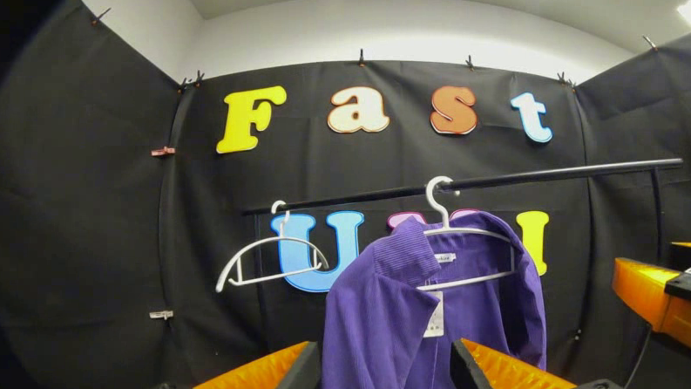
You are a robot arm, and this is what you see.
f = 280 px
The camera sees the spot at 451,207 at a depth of 970 mm.
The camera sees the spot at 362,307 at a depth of 385 mm.
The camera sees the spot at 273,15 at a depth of 1451 mm.
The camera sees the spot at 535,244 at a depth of 910 mm.
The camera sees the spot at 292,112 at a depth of 1088 mm.
